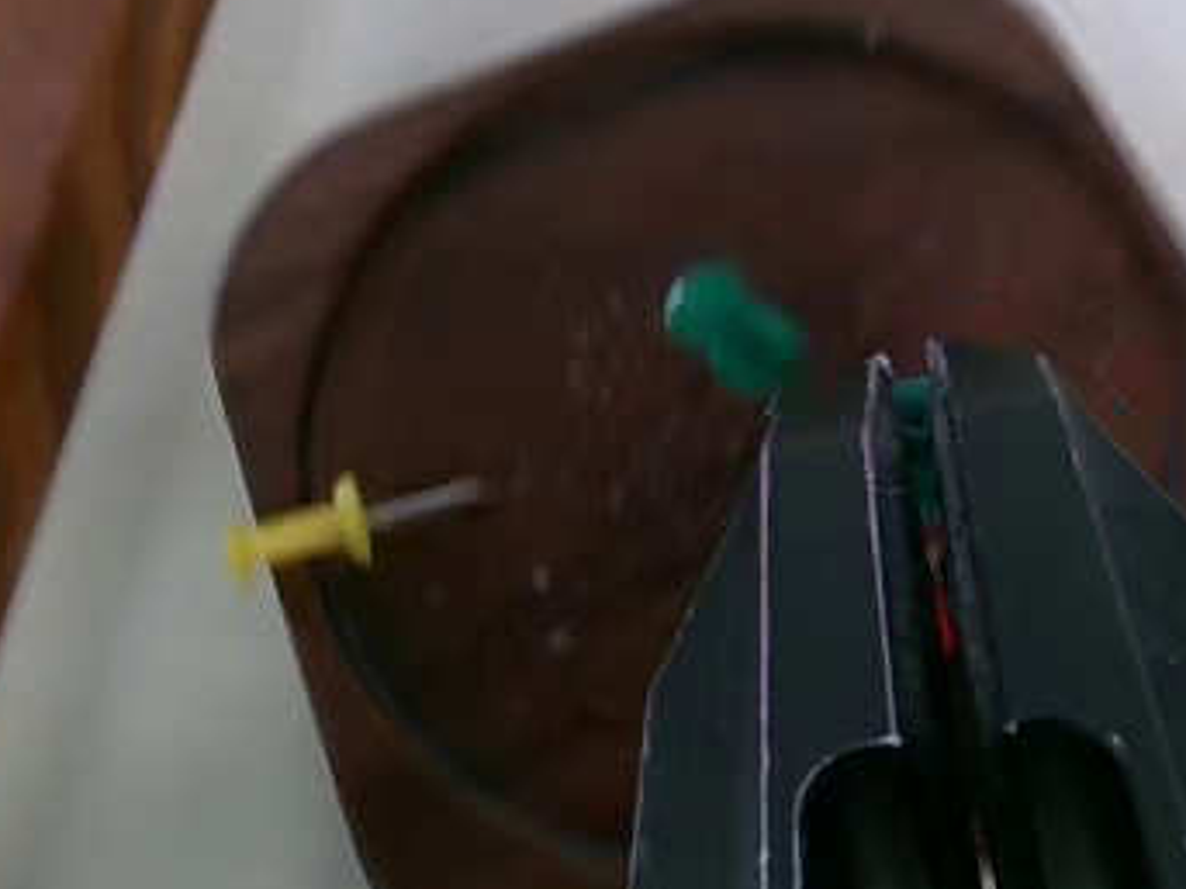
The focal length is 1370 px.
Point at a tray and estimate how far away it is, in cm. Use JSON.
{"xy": [544, 223], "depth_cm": 14.0}
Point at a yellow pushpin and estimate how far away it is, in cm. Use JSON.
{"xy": [319, 537], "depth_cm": 12.2}
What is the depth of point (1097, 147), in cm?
14.4
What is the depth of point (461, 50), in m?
0.15
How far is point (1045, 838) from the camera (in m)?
0.06
